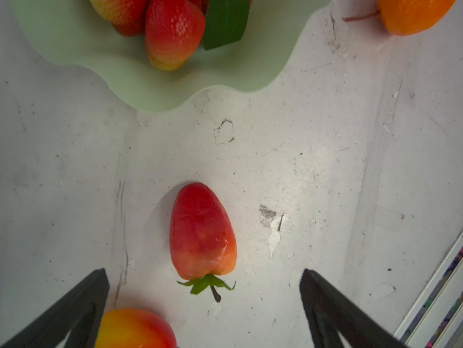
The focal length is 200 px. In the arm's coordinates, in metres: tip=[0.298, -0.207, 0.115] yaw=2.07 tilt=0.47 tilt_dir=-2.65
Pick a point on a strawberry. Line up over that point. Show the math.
Strawberry: pixel (203, 248)
Spot straight below the gripper: (203, 244)
Offset right in the image: about -0.001 m
Offset up in the image: about -0.003 m
Image right, in the arm's axes = (cos(yaw), sin(yaw)) = (cos(2.07), sin(2.07)) = (-0.479, 0.878)
Image up, in the arm's axes = (-sin(yaw), cos(yaw)) = (-0.878, -0.479)
Move = offset right * image right + offset up * image up = -0.001 * (-0.479, 0.878) + (-0.003) * (-0.878, -0.479) = (0.003, 0.001) m
Target = tip + move = (0.298, -0.207) + (0.003, 0.001) = (0.301, -0.206) m
Distance to move = sqrt(0.003^2 + 0.001^2) = 0.003 m
Lined up already (within 0.02 m)? 0.003 < 0.02, so yes
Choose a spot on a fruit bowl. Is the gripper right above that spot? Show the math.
Fruit bowl: pixel (70, 35)
Spot straight below the gripper: (203, 244)
Offset right in the image: about -0.091 m
Offset up in the image: about 0.137 m
Image right, in the arm's axes = (cos(yaw), sin(yaw)) = (cos(2.07), sin(2.07)) = (-0.479, 0.878)
Image up, in the arm's axes = (-sin(yaw), cos(yaw)) = (-0.878, -0.479)
Move = offset right * image right + offset up * image up = -0.091 * (-0.479, 0.878) + 0.137 * (-0.878, -0.479) = (-0.077, -0.146) m
Target = tip + move = (0.298, -0.207) + (-0.077, -0.146) = (0.221, -0.353) m
Distance to move = sqrt((-0.077)^2 + (-0.146)^2) = 0.165 m
Lined up (within 0.02 m)? 0.165 >= 0.02, so no
